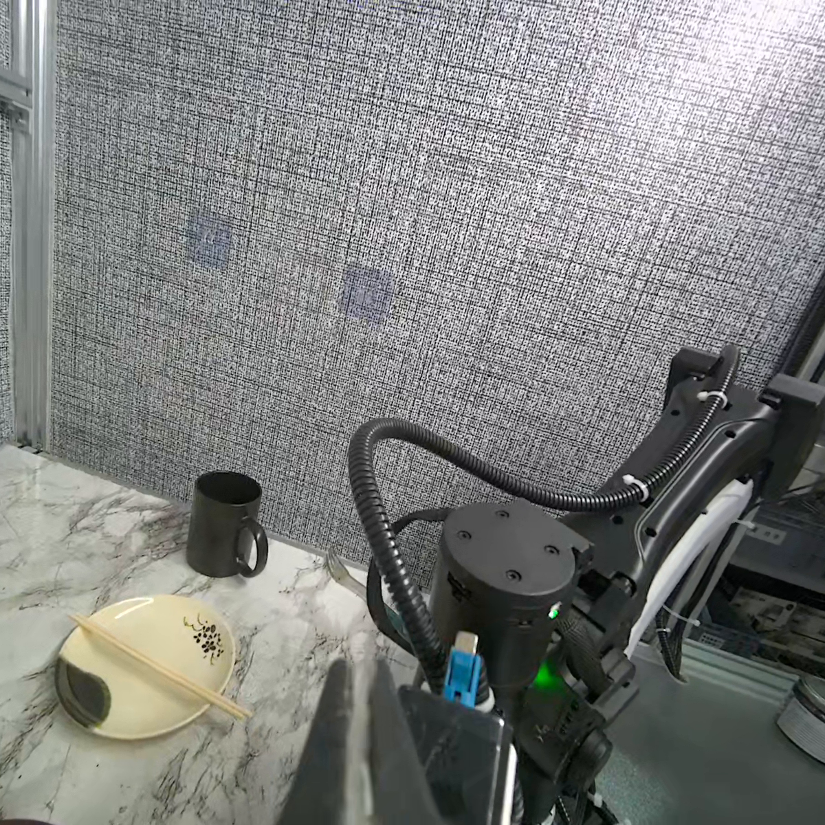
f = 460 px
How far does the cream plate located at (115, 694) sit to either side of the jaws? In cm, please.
left 19.6 cm
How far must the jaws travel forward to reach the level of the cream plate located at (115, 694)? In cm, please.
approximately 18.6 cm
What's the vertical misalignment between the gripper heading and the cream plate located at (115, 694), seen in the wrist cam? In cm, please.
down 28.0 cm
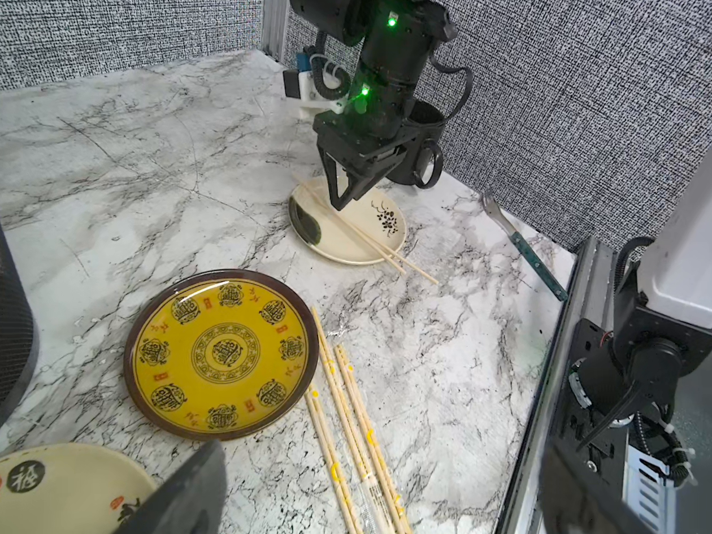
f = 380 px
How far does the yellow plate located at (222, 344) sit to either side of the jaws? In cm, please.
left 13.0 cm
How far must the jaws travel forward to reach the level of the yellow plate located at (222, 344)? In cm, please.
approximately 18.8 cm
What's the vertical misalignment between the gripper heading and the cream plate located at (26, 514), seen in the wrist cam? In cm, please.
down 14.2 cm
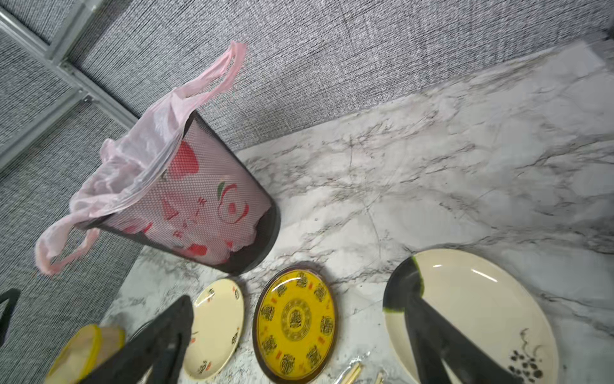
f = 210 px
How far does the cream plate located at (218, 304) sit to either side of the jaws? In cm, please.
left 16.7 cm
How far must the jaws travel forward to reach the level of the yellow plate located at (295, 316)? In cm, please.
approximately 16.1 cm
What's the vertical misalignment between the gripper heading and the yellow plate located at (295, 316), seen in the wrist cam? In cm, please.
down 24.3 cm
